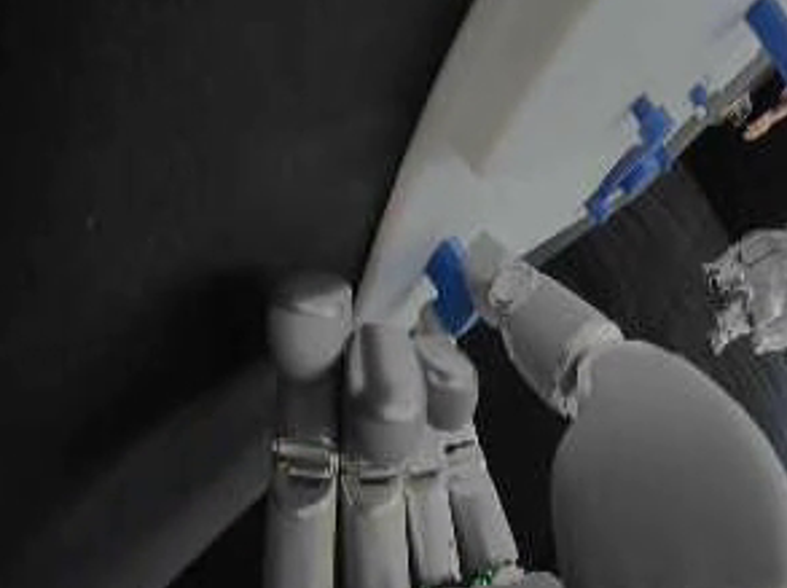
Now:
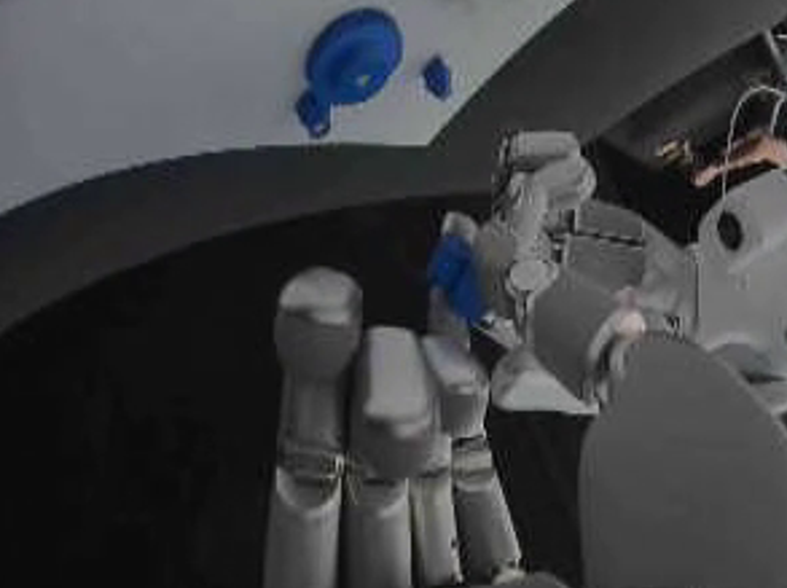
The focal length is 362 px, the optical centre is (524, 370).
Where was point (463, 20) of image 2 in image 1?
[681, 119]
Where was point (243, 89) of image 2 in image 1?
[568, 209]
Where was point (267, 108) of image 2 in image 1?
[568, 216]
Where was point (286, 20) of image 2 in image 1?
[616, 159]
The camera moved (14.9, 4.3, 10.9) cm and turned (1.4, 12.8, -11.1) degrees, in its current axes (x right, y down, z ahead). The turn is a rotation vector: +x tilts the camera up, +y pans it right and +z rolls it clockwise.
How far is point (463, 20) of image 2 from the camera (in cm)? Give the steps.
Same point in image 1: (681, 119)
Lens distortion: too large to triangulate
Estimated depth: about 20.2 cm
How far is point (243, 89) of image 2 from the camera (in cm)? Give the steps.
Same point in image 1: (568, 209)
Lens distortion: too large to triangulate
Estimated depth: about 14.2 cm
